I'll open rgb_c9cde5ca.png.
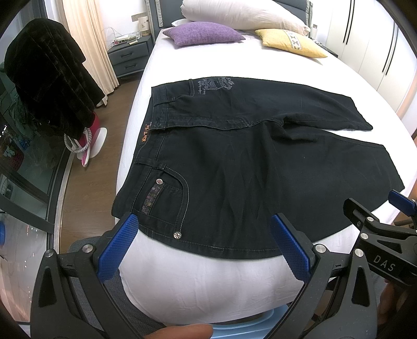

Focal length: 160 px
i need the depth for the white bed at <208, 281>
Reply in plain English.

That's 18.3 cm.

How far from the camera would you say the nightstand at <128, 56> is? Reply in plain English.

Its depth is about 120.6 cm.

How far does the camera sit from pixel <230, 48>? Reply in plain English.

I'd estimate 66.3 cm.

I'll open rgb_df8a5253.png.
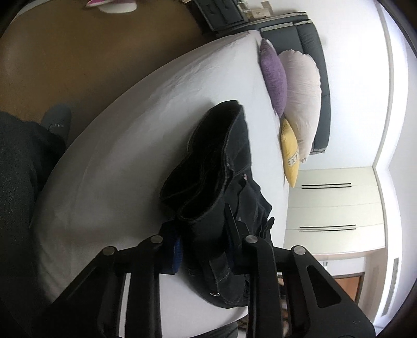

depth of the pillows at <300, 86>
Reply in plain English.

Depth: 104.9 cm.

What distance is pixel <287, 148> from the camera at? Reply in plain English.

Maybe 97.9 cm.

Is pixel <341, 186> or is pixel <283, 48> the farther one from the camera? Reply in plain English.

Pixel <341, 186> is deeper.

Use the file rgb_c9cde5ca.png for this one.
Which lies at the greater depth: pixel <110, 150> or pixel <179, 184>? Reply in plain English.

Probably pixel <110, 150>.

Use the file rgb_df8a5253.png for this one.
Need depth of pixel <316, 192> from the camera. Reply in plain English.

Roughly 265.3 cm.

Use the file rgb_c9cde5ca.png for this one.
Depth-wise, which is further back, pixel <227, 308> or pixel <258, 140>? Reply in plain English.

Pixel <258, 140> lies farther out.

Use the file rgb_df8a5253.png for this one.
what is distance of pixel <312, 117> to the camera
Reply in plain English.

About 116.4 cm from the camera.

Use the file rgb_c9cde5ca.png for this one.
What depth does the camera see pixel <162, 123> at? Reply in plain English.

The depth is 31.4 cm.

